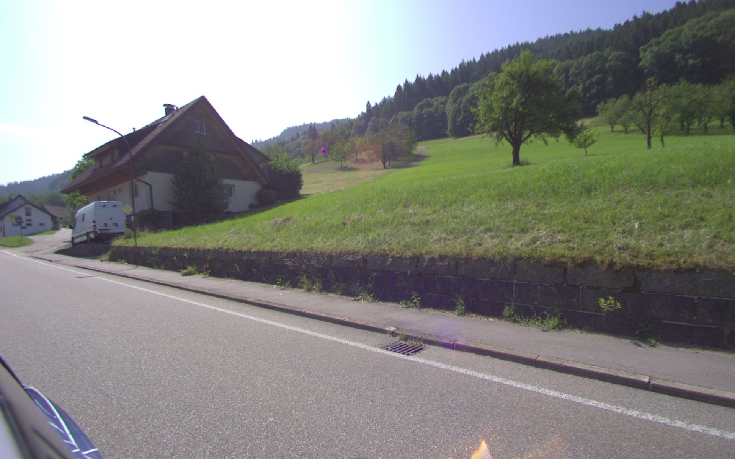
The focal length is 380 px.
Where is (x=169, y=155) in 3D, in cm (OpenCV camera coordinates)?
(-1580, -581, 3145)

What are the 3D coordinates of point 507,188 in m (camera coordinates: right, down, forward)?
(3.08, -0.82, 8.05)

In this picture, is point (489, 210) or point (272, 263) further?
point (272, 263)

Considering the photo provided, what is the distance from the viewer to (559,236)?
5847 mm

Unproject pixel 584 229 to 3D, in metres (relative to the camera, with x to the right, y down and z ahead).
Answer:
(3.38, 0.02, 5.79)

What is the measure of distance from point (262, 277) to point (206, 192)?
887 inches

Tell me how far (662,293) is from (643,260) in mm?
428

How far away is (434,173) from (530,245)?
1995 inches

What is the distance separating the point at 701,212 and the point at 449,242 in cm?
351

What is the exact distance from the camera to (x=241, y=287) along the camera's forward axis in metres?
10.1

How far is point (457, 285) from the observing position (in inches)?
253

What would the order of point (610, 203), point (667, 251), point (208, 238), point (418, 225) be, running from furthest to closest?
point (208, 238), point (418, 225), point (610, 203), point (667, 251)

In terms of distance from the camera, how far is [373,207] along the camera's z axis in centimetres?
1024

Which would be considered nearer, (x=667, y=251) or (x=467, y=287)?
(x=667, y=251)

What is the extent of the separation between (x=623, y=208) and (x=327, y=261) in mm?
5736

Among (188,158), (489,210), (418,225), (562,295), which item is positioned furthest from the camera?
(188,158)

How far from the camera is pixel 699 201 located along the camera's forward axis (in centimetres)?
536

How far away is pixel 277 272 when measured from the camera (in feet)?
33.0

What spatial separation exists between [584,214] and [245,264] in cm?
871

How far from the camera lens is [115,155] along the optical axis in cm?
3152

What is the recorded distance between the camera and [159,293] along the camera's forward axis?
10.0 metres

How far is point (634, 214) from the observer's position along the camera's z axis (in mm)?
5584
